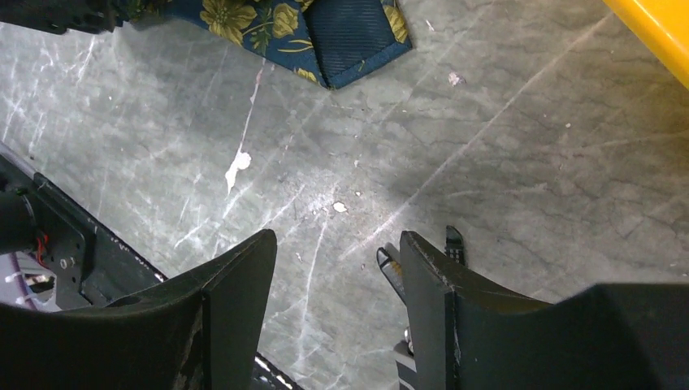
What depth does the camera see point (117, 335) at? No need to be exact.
50 mm
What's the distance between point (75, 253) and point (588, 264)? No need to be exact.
419 mm
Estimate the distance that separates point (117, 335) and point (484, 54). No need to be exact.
174 mm
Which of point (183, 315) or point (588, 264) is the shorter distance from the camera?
point (183, 315)
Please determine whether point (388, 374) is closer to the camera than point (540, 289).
no
